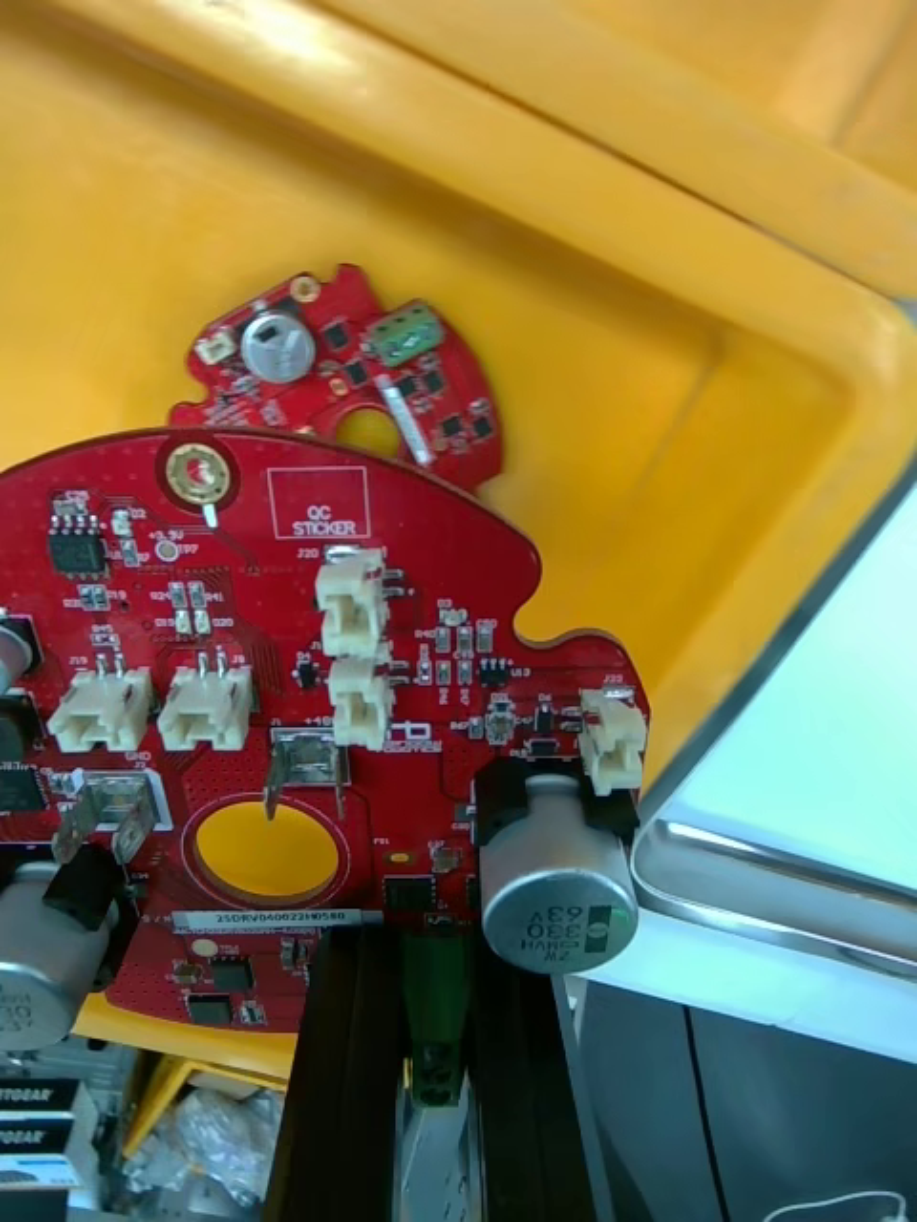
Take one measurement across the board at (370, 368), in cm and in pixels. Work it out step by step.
Real size ≈ 7.8 cm
Edge pixels: (200, 331), (491, 395)
Apparent size = √((491 - 200)² + (395 - 331)²) = 298 px
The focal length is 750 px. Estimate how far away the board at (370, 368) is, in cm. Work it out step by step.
Depth = focal length × real size / apparent size = 750 × 7.8 / 298 = 19.6 cm
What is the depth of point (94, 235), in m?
0.19
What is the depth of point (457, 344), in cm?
20.0
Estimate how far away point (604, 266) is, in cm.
13.9
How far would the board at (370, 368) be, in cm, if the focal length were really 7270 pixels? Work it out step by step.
Depth = focal length × real size / apparent size = 7270 × 7.8 / 298 = 190.3 cm
